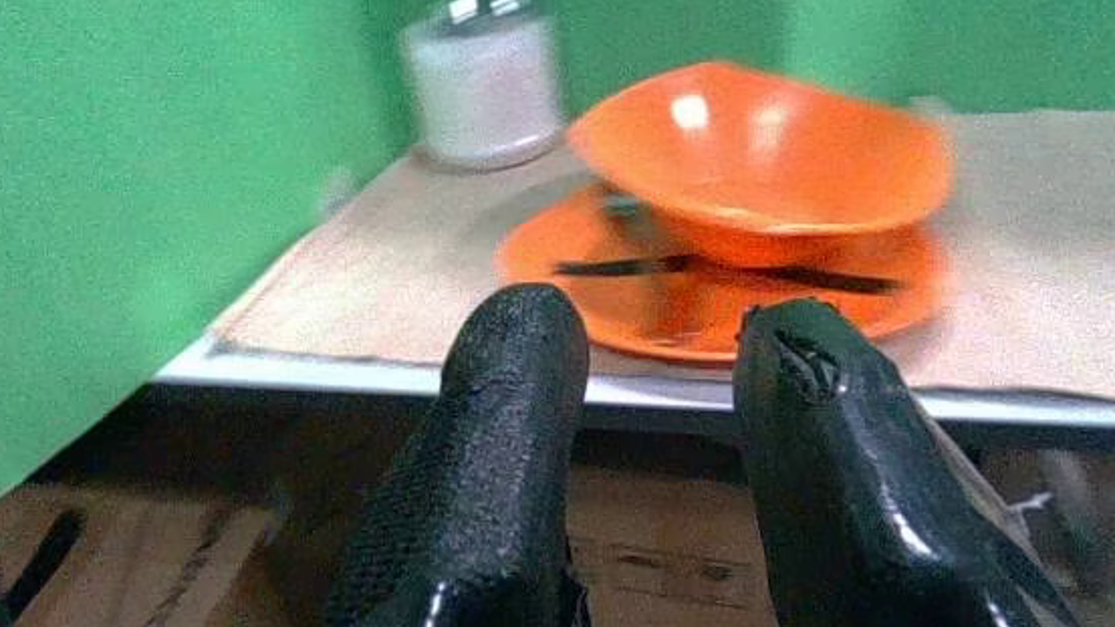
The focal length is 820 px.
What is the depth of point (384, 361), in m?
0.410
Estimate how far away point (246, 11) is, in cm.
46.7
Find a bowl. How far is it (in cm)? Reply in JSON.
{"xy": [759, 166], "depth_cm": 49.3}
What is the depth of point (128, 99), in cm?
39.6
